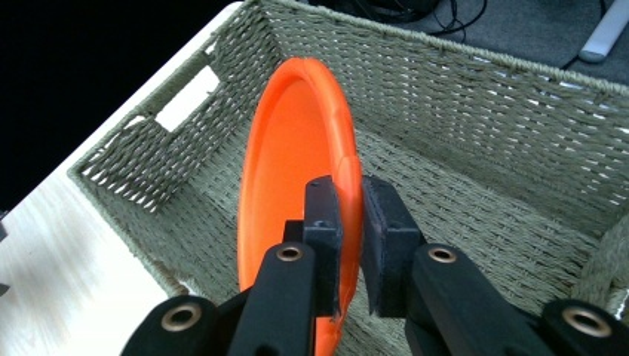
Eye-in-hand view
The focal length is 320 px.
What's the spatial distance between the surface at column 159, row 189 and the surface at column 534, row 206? About 38.0 cm
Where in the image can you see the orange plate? column 297, row 162
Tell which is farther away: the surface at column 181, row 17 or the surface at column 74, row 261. The surface at column 181, row 17
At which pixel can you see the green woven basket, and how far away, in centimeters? column 473, row 111, 27.1 cm
